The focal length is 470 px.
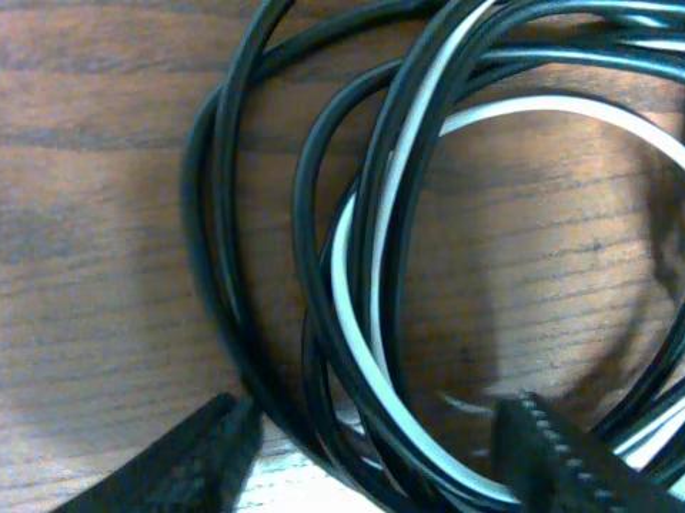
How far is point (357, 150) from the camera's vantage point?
3.82 inches

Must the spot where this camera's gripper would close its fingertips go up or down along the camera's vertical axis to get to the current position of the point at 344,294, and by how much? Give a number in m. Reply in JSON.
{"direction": "up", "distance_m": 0.027}

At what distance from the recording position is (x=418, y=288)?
101 millimetres

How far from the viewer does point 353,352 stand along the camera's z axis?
8.4 centimetres

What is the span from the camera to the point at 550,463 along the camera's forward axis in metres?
0.075

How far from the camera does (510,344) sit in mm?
104

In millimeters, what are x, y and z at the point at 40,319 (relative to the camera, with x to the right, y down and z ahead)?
(-61, 13, 99)

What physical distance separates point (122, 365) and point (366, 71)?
3.12 inches

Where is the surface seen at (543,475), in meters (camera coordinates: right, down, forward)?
(0.035, 0.039, 0.078)

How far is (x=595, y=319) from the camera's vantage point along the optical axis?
10.4 cm

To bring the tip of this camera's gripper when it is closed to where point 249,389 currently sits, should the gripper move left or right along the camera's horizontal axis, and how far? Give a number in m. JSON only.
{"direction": "left", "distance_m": 0.027}

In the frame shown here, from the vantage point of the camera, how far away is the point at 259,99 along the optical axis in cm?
9.5

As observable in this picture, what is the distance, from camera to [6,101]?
94mm

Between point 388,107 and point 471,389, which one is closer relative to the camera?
point 388,107

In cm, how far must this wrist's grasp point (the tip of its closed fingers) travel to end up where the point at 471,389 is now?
2.5

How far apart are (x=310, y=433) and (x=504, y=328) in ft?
0.161

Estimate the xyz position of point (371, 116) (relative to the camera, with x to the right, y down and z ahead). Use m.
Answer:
(0.006, -0.029, 0.096)

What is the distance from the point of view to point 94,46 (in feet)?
0.306

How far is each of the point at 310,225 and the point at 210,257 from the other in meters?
0.022

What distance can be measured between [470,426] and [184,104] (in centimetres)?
9.3

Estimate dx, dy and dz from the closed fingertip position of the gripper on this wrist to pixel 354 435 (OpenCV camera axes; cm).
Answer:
(-0.4, 0.6, 0.8)

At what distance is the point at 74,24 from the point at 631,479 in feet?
0.400

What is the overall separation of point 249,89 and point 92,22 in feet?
0.105
